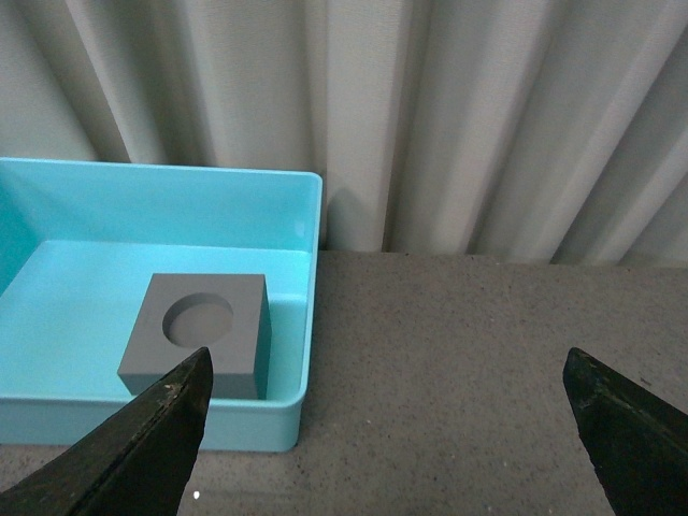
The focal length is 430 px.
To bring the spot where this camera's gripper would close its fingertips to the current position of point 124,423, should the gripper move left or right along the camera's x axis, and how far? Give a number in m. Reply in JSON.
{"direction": "left", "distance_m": 0.046}

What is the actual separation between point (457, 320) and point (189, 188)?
0.984 feet

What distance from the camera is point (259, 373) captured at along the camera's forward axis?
1.046 feet

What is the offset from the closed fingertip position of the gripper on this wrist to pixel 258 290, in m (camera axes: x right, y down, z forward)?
(-0.075, -0.001, 0.235)

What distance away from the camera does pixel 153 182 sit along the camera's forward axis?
42.4 centimetres

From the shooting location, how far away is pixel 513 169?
1.532 ft

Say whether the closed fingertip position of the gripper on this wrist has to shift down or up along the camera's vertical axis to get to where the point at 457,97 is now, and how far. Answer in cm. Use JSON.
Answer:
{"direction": "up", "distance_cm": 17.5}

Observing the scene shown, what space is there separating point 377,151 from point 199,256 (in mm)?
225

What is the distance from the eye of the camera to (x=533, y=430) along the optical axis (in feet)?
1.157

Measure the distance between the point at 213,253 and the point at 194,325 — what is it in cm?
16.6

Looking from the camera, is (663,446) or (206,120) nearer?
(663,446)

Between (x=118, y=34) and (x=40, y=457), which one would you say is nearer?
(x=40, y=457)

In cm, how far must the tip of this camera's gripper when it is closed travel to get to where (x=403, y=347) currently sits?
31.2

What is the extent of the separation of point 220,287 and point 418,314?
200 millimetres

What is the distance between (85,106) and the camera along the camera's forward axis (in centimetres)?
39.6

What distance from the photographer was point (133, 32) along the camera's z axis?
1.148ft

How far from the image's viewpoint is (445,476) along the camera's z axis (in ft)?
1.057

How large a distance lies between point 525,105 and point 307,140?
8.38 inches

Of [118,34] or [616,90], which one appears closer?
[118,34]

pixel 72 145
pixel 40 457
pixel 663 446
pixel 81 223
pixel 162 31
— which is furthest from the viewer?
pixel 81 223

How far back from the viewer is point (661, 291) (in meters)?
0.476

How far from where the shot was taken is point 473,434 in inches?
13.64

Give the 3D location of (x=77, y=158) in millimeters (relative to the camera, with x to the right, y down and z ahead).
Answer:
(-261, -103, 415)

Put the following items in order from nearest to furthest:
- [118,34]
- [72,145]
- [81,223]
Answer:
[118,34], [72,145], [81,223]

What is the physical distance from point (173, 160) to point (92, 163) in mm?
74

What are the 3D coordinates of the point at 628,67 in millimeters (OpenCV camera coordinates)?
(242, -167, 361)

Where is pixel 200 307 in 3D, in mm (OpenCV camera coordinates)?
(-113, 35, 335)
